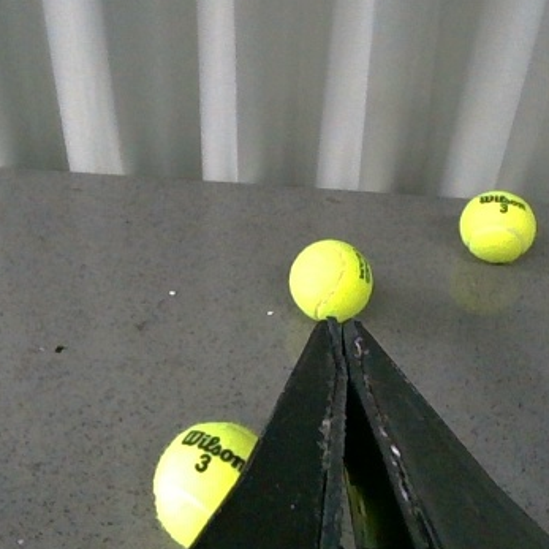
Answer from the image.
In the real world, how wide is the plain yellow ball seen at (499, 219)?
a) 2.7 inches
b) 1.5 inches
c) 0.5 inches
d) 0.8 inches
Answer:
a
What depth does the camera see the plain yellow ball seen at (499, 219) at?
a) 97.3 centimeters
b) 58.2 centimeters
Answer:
b
